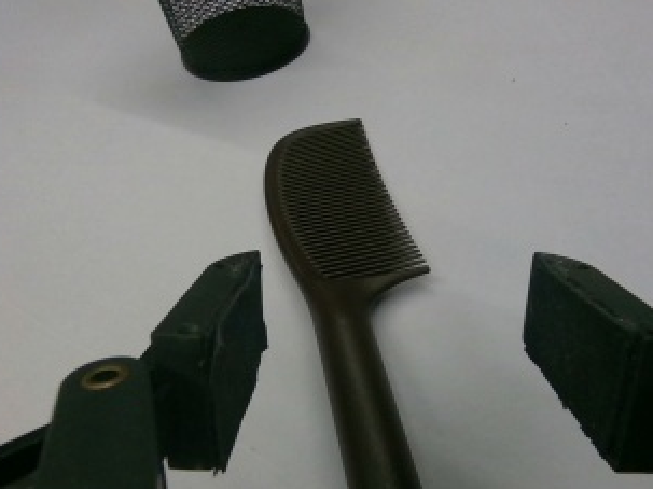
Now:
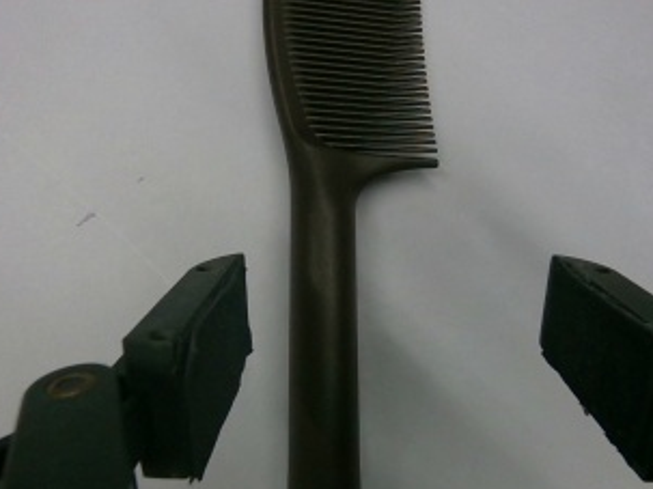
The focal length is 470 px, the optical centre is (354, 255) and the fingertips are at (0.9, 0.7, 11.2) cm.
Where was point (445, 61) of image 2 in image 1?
[414, 213]
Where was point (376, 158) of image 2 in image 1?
[376, 276]
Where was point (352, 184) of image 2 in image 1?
[362, 301]
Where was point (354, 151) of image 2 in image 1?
[357, 277]
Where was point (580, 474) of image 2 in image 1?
out of view
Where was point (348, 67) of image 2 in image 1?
[337, 223]
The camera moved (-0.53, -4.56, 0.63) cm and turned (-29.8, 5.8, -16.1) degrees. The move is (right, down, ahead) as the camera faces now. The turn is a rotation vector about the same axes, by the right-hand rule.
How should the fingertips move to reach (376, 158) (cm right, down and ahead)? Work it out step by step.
Match in image 1: (376, 276)
Lens distortion: small
Without the rotation = (376, 276) rotated by (29.8, -5.8, 16.1) degrees = (358, 15)
Disparity in y = 15 - 158 = -143 px
Pixels from centre = 15 - 255 = -240 px
Depth = (focal length × move down - pixels from centre × move ahead) / disparity = (470 × (-4.56) - (-240) × 0.63) / (-143) = (-2143.2 - (-151.2)) / (-143) = -1992 / (-143) = 13.9 cm
Right of the camera = (x - centre x) × depth / focal length = (376 - 354) × 13.9 / 470 = 0.7 cm
Down from the camera = (y - centre y) × depth / focal length = (158 - 255) × 13.9 / 470 = -2.9 cm
From the fingertips = (right, down, depth) - fingertips = (0.7, -2.9, 13.9) - (0.9, 0.7, 11.2) = (-0.2, -3.6, 2.7) cm
Between the fingers? no
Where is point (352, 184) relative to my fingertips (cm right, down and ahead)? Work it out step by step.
Match in image 1: (362, 301)
Lens distortion: small
Without the rotation = (362, 301) rotated by (29.8, -5.8, 16.1) degrees = (335, 40)
Disparity in y = 40 - 184 = -144 px
Pixels from centre = 40 - 255 = -215 px
Depth = (focal length × move down - pixels from centre × move ahead) / disparity = (470 × (-4.56) - (-215) × 0.63) / (-144) = (-2143.2 - (-135.45)) / (-144) = -2007.75 / (-144) = 13.9 cm
Right of the camera = (x - centre x) × depth / focal length = (352 - 354) × 13.9 / 470 = -0.1 cm
Down from the camera = (y - centre y) × depth / focal length = (184 - 255) × 13.9 / 470 = -2.1 cm
From the fingertips = (right, down, depth) - fingertips = (-0.1, -2.1, 13.9) - (0.9, 0.7, 11.2) = (-1.0, -2.8, 2.7) cm
Between the fingers? no
